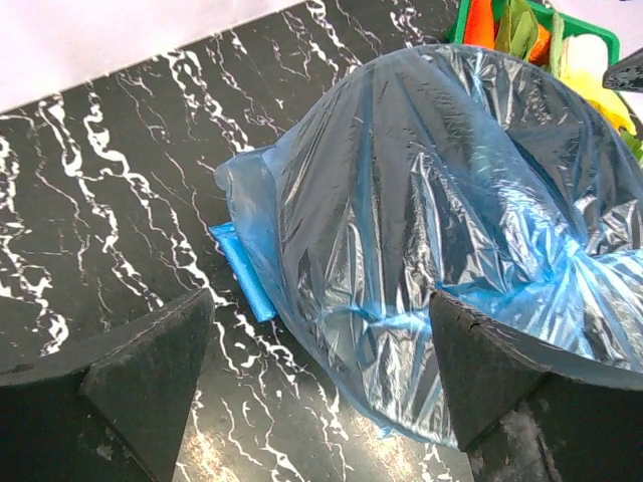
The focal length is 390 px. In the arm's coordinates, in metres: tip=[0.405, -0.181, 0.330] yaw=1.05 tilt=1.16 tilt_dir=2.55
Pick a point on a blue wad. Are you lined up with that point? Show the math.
Blue wad: pixel (449, 170)
Where the gripper would land, going straight down: (304, 308)
Gap right in the image ≈ 0.079 m
Gap up in the image ≈ 0.078 m
Image right, in the arm's axes = (cos(yaw), sin(yaw)) = (cos(1.05), sin(1.05)) = (0.498, 0.867)
Image up, in the arm's axes = (-sin(yaw), cos(yaw)) = (-0.867, 0.498)
Move = gap right × image right + gap up × image up = 0.079 × (0.498, 0.867) + 0.078 × (-0.867, 0.498) = (-0.028, 0.107) m
Goal = tip + move = (0.405, -0.181) + (-0.028, 0.107) = (0.377, -0.074) m
Length of the move = √((-0.028)² + 0.107²) = 0.111 m
Lined up (within 0.02 m)? 0.111 ≥ 0.02, so no
